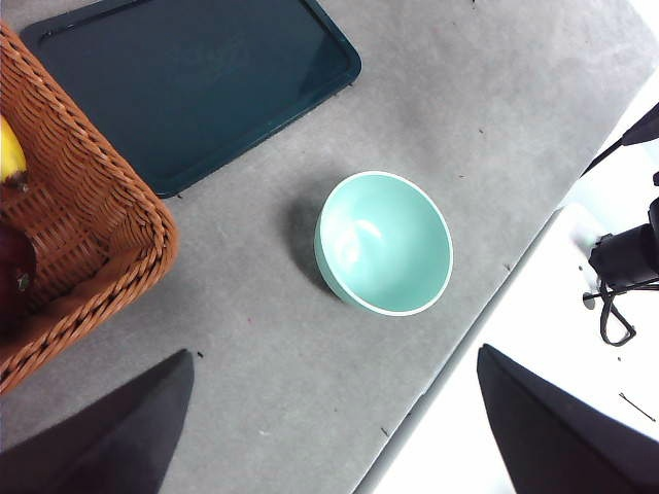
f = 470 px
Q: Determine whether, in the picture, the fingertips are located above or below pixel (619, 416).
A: above
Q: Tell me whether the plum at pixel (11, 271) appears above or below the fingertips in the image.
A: above
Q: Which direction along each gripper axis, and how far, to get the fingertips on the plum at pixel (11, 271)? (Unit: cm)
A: 18.5 left, then 3.5 down, then 13.9 forward
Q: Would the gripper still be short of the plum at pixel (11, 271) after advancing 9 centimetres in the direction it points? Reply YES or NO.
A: YES
